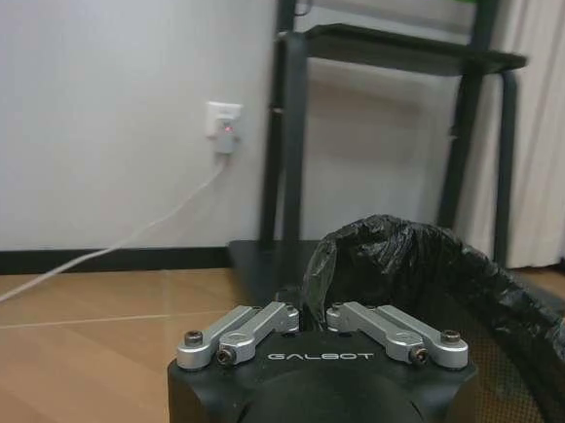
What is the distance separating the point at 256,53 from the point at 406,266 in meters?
0.810

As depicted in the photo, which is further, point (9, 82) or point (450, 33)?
point (450, 33)

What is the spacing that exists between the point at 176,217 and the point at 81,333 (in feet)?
1.176

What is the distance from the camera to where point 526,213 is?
3.706 ft

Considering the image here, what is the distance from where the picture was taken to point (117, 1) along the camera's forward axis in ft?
2.691

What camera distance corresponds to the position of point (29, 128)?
83.4 centimetres

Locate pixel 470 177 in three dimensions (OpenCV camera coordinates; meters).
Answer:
(0.541, -0.098, 1.093)

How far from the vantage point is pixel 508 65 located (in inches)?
32.52

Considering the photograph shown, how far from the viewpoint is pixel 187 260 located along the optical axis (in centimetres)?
100.5

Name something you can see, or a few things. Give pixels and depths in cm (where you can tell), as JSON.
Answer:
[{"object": "black bag", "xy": [433, 253], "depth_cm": 26.7}, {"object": "white cable", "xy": [149, 227]}]

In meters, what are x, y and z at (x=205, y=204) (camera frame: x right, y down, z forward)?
(-0.198, -0.017, 0.990)

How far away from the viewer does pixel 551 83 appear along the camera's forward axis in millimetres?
1039

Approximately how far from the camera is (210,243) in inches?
40.21

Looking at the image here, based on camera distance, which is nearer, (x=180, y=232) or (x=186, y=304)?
(x=186, y=304)

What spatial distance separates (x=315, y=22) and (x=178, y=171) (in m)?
0.505

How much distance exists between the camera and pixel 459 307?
263 mm

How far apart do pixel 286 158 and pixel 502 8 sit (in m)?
0.762

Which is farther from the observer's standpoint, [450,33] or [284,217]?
[450,33]
